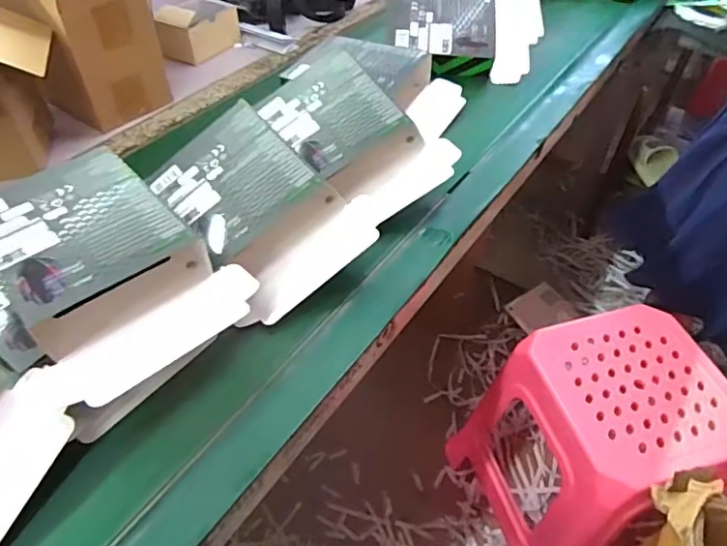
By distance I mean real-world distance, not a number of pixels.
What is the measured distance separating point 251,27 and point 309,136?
469mm

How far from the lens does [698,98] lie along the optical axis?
1996 millimetres

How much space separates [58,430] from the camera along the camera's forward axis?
0.459 metres

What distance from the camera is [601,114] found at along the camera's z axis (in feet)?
5.065

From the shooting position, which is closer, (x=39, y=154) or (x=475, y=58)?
(x=39, y=154)

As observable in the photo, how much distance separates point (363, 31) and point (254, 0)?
22.1 cm

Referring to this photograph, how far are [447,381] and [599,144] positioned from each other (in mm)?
823

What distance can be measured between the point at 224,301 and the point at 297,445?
6.04 inches

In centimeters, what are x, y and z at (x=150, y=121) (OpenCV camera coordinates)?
(-32.5, -23.1, 84.8)

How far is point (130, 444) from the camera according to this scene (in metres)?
0.492

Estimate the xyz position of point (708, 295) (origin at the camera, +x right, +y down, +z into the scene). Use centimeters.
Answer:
(60.6, 4.0, 95.1)

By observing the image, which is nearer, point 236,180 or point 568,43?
point 236,180

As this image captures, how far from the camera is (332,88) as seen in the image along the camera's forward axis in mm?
736

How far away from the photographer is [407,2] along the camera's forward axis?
3.144ft

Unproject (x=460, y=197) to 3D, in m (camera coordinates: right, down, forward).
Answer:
(0.130, -0.100, 0.731)

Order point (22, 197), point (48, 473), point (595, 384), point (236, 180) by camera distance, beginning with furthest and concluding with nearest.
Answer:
point (595, 384) → point (236, 180) → point (22, 197) → point (48, 473)

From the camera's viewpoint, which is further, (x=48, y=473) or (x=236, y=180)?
(x=236, y=180)

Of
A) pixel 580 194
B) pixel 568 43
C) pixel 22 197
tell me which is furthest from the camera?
pixel 580 194

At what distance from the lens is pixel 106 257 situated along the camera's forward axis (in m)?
0.498

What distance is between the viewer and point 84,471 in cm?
47.4

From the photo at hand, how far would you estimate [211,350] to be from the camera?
1.842 feet

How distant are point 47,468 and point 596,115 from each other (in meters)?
1.552

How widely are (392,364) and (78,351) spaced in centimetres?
102.4
